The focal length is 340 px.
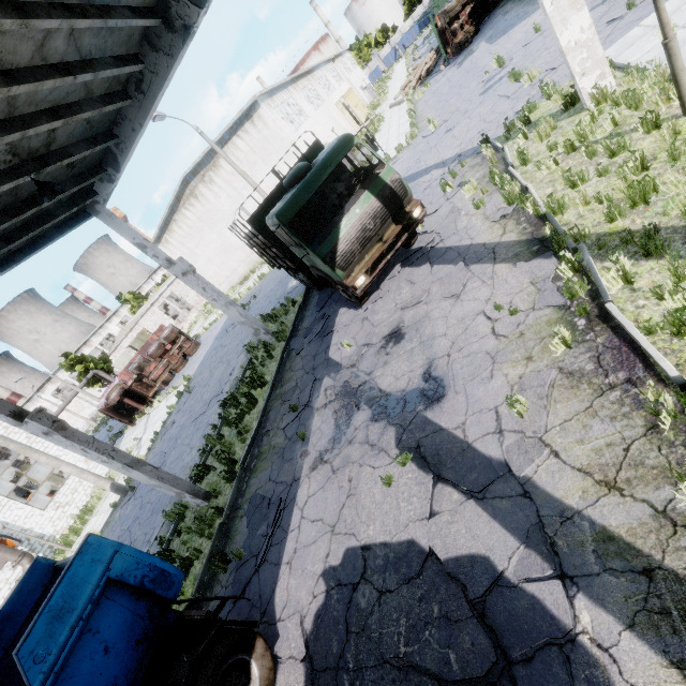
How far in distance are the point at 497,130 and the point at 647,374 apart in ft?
35.1

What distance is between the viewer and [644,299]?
14.7ft

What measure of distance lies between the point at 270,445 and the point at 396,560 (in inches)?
210

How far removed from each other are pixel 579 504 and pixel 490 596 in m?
1.37

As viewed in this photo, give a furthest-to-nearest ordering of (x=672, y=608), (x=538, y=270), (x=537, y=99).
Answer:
(x=537, y=99) > (x=538, y=270) > (x=672, y=608)

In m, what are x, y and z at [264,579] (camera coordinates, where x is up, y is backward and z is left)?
(-4.38, -6.36, 1.46)

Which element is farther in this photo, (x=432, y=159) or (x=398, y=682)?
(x=432, y=159)

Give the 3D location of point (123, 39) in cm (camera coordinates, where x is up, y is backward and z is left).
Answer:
(700, -791, 505)

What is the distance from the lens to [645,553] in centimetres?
309

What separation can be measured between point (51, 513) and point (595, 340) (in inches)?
1124

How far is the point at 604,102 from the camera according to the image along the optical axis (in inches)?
312

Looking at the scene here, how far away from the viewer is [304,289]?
619 inches

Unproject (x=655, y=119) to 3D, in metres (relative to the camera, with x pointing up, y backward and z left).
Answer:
(3.97, -6.10, -5.55)

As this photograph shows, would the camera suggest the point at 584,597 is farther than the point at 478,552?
No

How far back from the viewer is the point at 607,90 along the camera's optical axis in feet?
25.5

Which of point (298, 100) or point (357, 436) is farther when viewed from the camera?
point (298, 100)

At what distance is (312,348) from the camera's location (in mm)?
11328

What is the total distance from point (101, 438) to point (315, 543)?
1671 inches

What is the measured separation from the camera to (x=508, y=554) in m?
3.82

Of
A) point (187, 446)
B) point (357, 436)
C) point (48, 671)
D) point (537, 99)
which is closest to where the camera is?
point (48, 671)

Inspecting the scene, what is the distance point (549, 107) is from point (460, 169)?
279 centimetres

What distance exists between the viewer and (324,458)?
287 inches

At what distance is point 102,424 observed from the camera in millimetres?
46375
